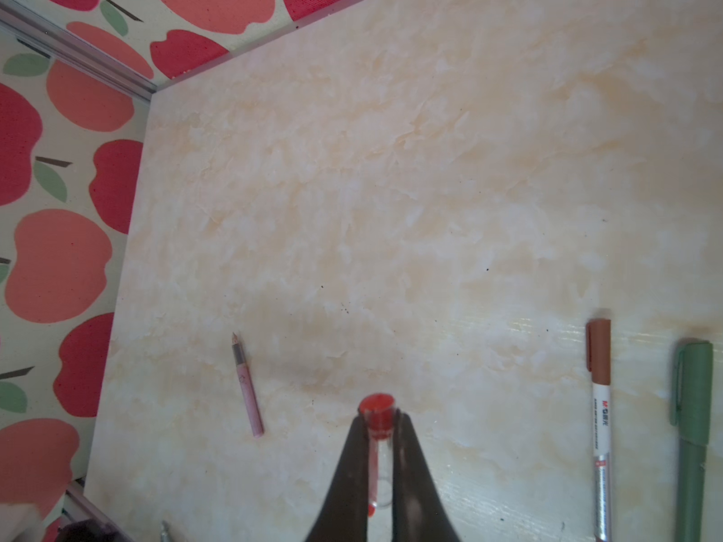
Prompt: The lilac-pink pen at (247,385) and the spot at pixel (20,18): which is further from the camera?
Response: spot at pixel (20,18)

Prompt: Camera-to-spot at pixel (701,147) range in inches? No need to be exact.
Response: 8

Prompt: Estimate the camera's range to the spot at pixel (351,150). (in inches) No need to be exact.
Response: 14

